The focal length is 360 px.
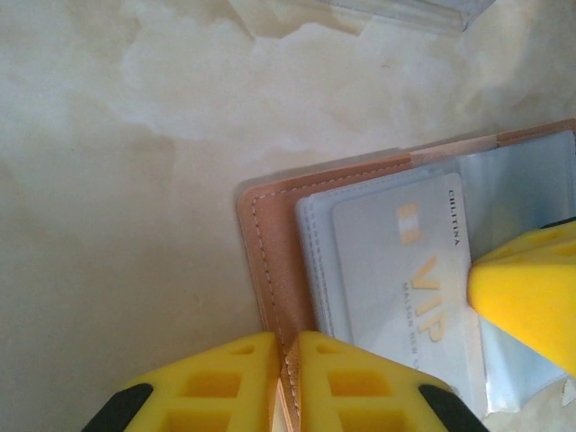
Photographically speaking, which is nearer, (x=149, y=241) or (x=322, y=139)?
(x=149, y=241)

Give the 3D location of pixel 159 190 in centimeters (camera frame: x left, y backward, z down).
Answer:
(2.7, -7.9, -0.6)

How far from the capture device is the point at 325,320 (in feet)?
0.304

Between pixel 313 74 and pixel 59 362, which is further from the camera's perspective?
pixel 313 74

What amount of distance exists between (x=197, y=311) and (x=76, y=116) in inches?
1.96

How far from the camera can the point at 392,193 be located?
0.335 ft

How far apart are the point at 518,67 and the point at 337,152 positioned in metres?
0.099

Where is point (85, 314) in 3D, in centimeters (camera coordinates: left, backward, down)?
(4.1, -7.3, 2.0)

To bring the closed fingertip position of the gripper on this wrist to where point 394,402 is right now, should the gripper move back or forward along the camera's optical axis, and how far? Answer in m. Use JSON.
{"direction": "back", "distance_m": 0.035}

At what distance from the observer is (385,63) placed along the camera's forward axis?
109 millimetres

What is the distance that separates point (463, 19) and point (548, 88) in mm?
60

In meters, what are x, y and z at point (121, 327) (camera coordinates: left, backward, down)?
(0.035, -0.077, 0.024)

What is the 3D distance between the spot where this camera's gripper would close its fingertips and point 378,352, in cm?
2.7

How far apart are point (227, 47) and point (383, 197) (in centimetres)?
5.7

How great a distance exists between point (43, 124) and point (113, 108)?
0.044 feet

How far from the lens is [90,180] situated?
0.073m

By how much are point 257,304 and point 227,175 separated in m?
0.034

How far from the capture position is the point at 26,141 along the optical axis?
0.222ft

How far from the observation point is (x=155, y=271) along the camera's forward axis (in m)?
0.080

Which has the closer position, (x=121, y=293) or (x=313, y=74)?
(x=121, y=293)

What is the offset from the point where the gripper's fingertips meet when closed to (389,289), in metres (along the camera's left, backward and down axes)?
(-0.030, -0.007, -0.014)

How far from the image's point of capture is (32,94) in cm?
6.8

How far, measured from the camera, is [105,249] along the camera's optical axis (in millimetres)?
75

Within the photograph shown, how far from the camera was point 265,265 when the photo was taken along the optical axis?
0.091 m

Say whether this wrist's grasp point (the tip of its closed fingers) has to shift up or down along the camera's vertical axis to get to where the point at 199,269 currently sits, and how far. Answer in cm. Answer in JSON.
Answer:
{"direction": "up", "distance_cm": 2.2}
